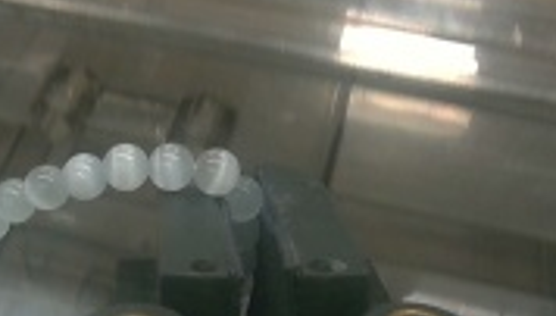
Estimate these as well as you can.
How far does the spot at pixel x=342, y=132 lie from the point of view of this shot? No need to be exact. Roughly 12 centimeters from the viewpoint.
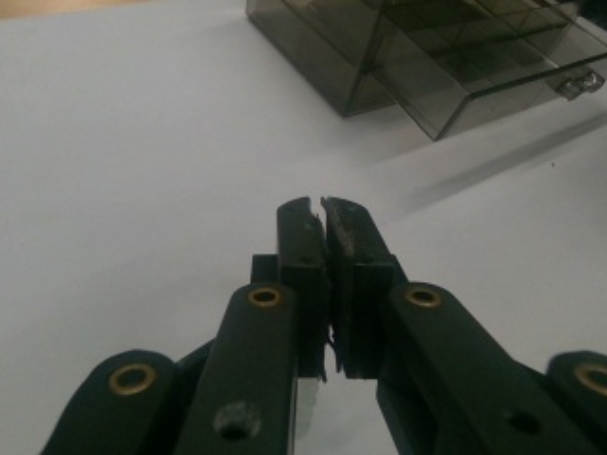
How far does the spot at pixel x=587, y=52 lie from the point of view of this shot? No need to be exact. Roughly 33 centimeters from the viewpoint.
